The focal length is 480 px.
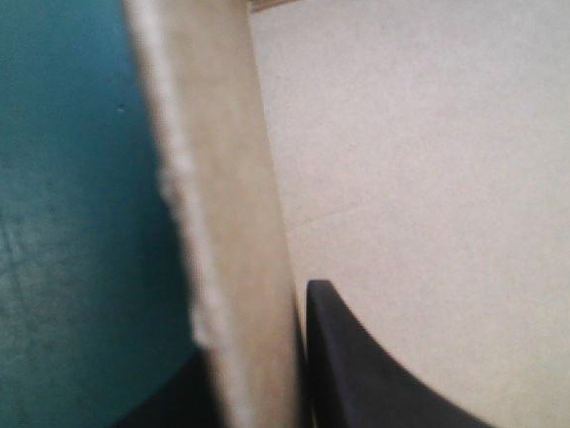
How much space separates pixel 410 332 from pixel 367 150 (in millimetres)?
62

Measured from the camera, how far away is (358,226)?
0.155 meters

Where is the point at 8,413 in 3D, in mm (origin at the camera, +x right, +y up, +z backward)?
(-85, -61, -153)

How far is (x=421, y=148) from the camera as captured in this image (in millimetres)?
152

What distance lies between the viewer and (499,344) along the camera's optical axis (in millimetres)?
169

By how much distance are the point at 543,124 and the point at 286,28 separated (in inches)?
3.40

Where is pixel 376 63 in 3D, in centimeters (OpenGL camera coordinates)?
(2.8, 4.6, -14.5)

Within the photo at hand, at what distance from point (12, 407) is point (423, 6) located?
17.5 cm

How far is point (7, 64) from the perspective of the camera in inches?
5.20

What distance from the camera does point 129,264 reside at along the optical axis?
148mm

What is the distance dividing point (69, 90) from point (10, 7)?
0.026m

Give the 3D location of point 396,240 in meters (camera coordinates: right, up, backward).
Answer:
(0.036, -0.008, -0.157)

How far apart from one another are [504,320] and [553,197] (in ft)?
0.144

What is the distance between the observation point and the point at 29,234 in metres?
0.143

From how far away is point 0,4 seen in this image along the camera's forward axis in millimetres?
129

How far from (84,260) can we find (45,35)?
0.212 feet

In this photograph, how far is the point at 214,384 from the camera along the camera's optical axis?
0.076m

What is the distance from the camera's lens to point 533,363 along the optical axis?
0.171 meters
